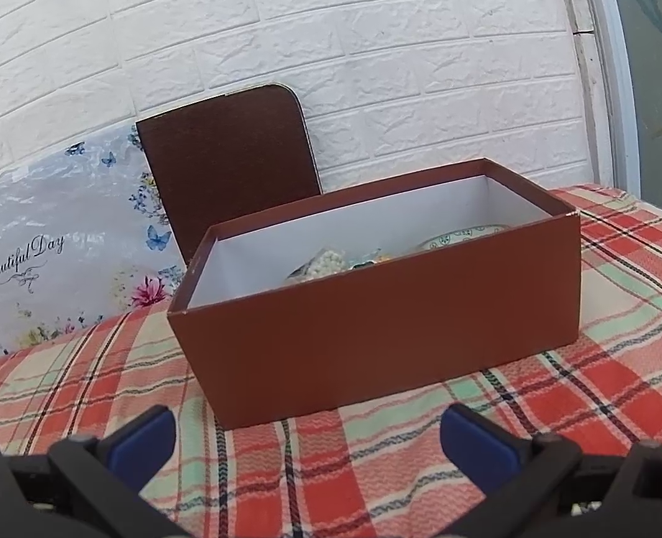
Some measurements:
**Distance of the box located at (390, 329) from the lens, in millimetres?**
Close to 289 mm.

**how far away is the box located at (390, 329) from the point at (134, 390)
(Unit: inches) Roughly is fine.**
It's about 10 in.

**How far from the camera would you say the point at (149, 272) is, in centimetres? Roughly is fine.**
Estimated at 59 cm.

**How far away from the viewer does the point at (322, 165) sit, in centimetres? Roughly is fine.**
61 cm or so.

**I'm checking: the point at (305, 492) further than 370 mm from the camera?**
No.

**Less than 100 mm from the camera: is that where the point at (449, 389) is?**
No.

